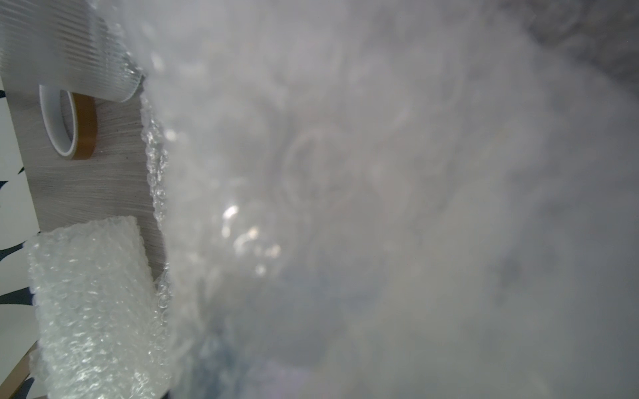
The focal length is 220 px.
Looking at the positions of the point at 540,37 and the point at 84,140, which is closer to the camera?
the point at 540,37

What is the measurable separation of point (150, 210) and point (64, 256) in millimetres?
62

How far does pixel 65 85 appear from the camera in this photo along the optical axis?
15.7cm

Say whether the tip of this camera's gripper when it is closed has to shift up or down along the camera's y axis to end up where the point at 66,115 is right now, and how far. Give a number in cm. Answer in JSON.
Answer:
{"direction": "up", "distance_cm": 13.9}

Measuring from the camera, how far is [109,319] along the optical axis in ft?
0.553

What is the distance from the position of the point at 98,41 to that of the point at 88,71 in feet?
0.068

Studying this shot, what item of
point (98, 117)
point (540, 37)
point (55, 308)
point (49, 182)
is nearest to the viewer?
point (540, 37)

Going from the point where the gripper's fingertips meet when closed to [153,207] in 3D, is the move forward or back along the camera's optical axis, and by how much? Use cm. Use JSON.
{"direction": "forward", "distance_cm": 10.4}

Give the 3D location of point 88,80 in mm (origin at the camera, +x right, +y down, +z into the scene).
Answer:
(-159, -81, 161)

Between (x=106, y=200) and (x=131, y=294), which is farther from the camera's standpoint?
(x=106, y=200)

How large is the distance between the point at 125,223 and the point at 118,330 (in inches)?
3.17

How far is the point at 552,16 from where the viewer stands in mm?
68

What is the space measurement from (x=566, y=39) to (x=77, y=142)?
0.343 m

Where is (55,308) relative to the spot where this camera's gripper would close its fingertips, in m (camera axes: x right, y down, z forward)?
(-0.183, 0.021, 0.065)

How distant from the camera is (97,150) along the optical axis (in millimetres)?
236

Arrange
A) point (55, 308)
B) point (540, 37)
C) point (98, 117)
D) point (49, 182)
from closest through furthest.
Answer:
point (540, 37) < point (55, 308) < point (98, 117) < point (49, 182)

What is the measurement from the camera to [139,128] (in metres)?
0.193

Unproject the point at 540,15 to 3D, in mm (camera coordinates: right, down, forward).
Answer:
(72, -53, 69)

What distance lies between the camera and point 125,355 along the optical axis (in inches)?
6.66

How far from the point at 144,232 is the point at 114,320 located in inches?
2.93

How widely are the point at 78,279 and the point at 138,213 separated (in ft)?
0.223

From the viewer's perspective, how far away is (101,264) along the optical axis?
0.570ft

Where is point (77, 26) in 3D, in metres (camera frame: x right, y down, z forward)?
(-0.147, -0.103, 0.142)

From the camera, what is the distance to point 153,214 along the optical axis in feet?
0.665

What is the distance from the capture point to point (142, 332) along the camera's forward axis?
18.2 centimetres

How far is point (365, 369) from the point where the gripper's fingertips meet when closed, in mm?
26
